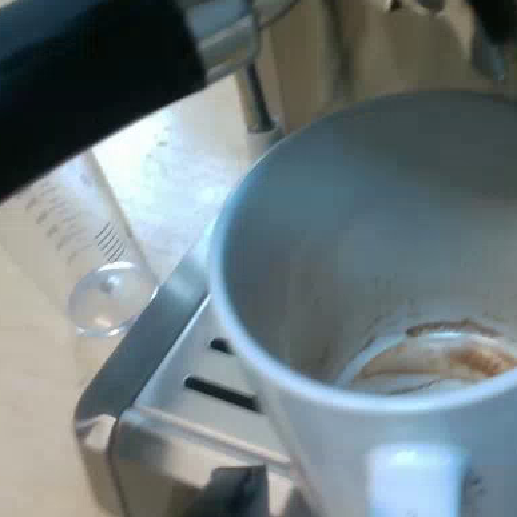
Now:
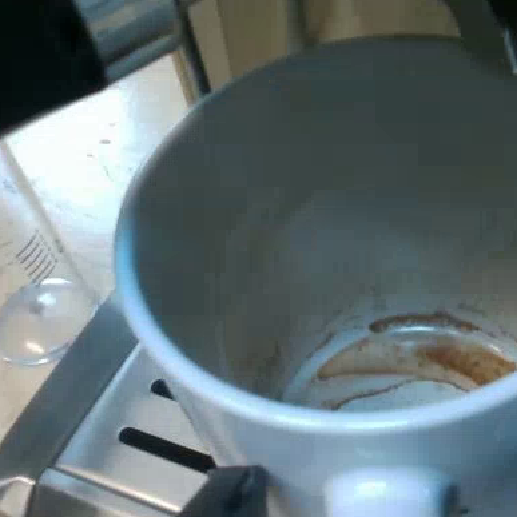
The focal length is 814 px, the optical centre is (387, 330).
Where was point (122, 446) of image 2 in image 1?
[189, 391]
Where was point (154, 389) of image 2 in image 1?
[214, 345]
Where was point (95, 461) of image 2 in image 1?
[166, 403]
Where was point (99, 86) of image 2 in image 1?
[199, 86]
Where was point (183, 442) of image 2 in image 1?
[239, 388]
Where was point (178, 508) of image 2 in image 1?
[234, 440]
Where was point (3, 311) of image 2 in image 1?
[80, 288]
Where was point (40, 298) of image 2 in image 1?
[110, 279]
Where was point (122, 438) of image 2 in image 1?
[188, 384]
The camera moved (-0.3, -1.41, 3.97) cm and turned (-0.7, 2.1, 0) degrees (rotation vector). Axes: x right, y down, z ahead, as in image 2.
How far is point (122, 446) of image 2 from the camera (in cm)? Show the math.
Same point in image 1: (189, 391)
Lens distortion: small
Corrected for the turn = (189, 391) rotated by (0.7, -2.1, 0) degrees = (157, 382)
Shift in y = 382 - 446 = -64 px
Pixels from centre = 382 - 330 = 52 px
Depth = (focal length · move down - pixels from centre · move ahead) / shift = (814 · (-1.41) - 52 · 3.97) / (-64) = (-1147.74 - 206.44) / (-64) = -1354.18 / (-64) = 21.2 cm
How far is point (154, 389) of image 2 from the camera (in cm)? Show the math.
Same point in image 1: (214, 345)
Lens distortion: small
Corrected for the turn = (214, 345) rotated by (0.7, -2.1, 0) degrees = (183, 335)
Shift in y = 335 - 389 = -54 px
Pixels from centre = 335 - 330 = 5 px
Depth = (focal length · move down - pixels from centre · move ahead) / shift = (814 · (-1.41) - 5 · 3.97) / (-54) = (-1147.74 - 19.85) / (-54) = -1167.59 / (-54) = 21.6 cm
